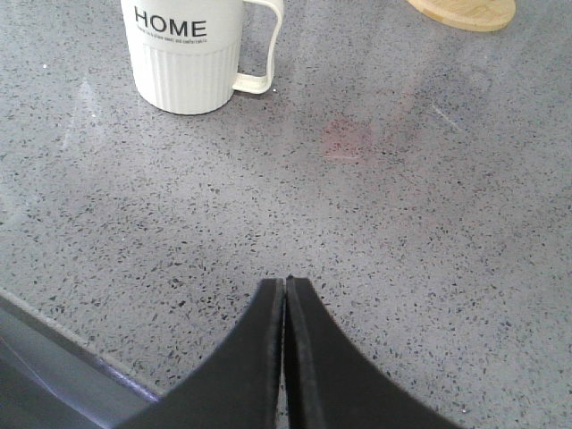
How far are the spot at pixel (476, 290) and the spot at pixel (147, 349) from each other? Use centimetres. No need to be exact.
Close to 20 cm.
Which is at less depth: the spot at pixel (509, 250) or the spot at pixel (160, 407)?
The spot at pixel (160, 407) is nearer the lens.
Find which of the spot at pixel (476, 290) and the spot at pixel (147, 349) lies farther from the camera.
The spot at pixel (476, 290) is further away.
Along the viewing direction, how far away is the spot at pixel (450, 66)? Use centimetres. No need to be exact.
Looks like 42 cm.
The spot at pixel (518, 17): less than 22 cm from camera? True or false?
false
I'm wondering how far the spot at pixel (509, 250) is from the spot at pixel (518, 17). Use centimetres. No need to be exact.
Just about 35 cm.
